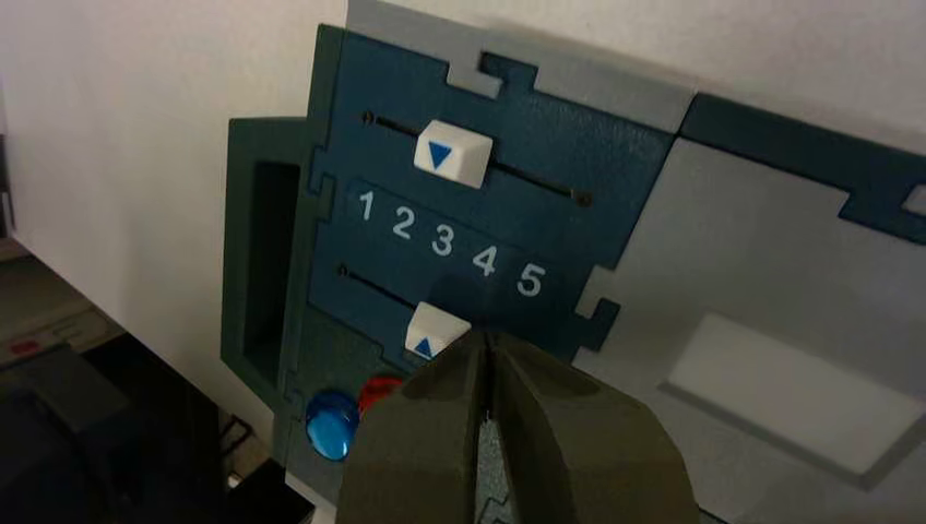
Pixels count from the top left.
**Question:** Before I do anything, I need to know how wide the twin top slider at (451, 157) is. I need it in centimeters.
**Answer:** 2.0cm

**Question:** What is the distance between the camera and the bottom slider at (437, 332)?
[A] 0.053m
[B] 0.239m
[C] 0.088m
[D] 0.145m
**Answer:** [D] 0.145m

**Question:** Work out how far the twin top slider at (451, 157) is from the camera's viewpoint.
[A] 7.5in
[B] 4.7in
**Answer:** [B] 4.7in

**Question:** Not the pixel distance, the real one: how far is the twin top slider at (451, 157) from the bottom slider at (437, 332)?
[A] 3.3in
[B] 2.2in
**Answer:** [B] 2.2in

